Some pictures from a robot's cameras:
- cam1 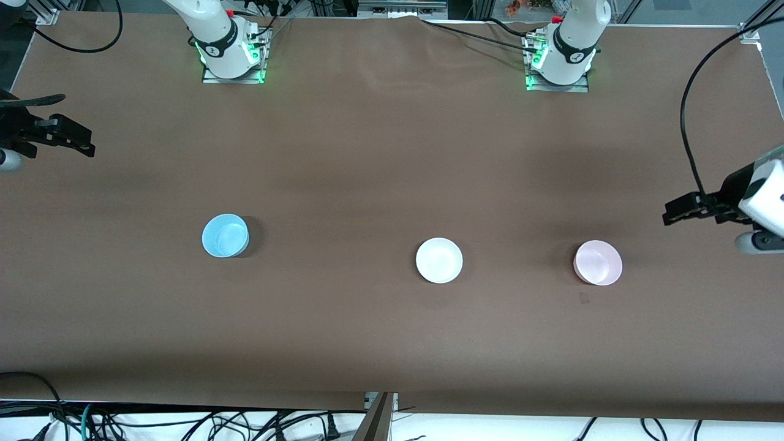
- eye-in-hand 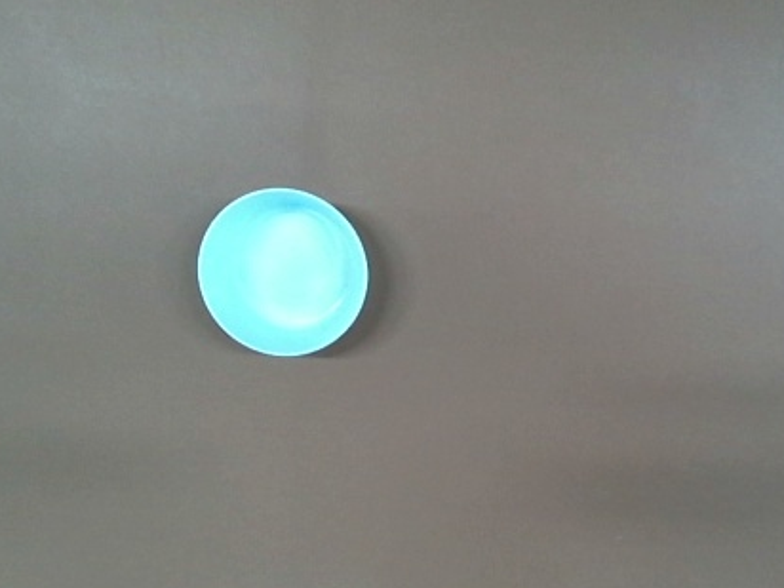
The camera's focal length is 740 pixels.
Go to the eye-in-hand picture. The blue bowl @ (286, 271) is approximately 5in in width.
